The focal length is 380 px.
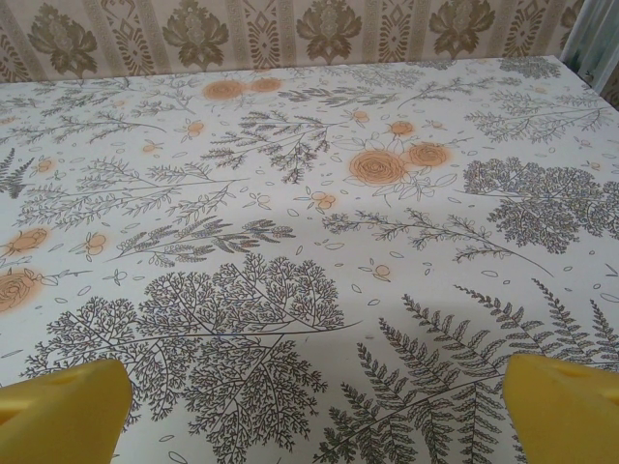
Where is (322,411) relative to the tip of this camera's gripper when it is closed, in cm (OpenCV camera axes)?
(0.3, 4.2, 6.9)

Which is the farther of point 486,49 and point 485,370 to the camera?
point 486,49

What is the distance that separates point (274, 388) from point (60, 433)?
0.359 ft

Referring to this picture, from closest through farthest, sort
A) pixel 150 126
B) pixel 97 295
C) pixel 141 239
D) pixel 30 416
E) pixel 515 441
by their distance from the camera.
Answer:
pixel 30 416 < pixel 515 441 < pixel 97 295 < pixel 141 239 < pixel 150 126

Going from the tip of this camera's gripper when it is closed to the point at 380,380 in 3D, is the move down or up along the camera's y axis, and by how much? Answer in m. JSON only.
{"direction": "down", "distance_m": 0.032}

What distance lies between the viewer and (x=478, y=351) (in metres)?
0.18

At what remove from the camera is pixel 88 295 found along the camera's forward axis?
20.7cm

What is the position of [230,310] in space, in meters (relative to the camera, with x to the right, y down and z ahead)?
(-0.043, 0.041, 0.198)

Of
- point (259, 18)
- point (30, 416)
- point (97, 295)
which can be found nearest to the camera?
point (30, 416)

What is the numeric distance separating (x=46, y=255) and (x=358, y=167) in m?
0.21

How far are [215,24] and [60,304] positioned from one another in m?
0.32

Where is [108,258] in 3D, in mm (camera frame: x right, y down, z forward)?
(-122, 16, 224)

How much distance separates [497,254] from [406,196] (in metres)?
0.07

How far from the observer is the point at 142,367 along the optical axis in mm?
178

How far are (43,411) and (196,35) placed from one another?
1.377 feet

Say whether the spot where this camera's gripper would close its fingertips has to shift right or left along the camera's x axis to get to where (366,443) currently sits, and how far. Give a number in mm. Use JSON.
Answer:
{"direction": "right", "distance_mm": 21}

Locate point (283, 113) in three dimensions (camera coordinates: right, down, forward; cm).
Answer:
(-2.5, -10.3, 32.9)

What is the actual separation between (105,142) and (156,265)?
0.493 feet

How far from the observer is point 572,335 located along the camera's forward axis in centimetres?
18.2

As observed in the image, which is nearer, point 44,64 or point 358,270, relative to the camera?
point 358,270

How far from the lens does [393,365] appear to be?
0.17 meters

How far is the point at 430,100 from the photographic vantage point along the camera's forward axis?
33.8 cm

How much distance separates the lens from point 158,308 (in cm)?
20.0

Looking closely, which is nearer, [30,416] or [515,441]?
[30,416]

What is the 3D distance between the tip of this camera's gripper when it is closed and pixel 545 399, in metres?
0.05

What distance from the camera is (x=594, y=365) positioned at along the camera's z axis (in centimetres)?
17.2

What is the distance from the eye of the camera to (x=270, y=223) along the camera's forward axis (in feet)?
0.79
